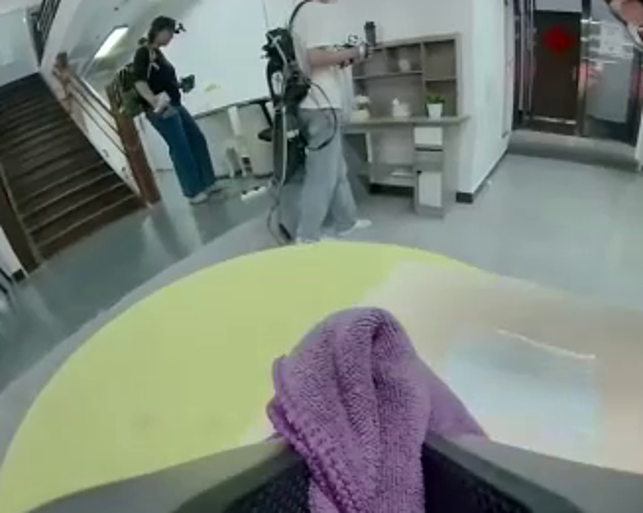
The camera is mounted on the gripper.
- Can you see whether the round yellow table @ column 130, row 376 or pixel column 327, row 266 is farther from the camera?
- Pixel column 327, row 266.
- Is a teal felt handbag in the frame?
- No.
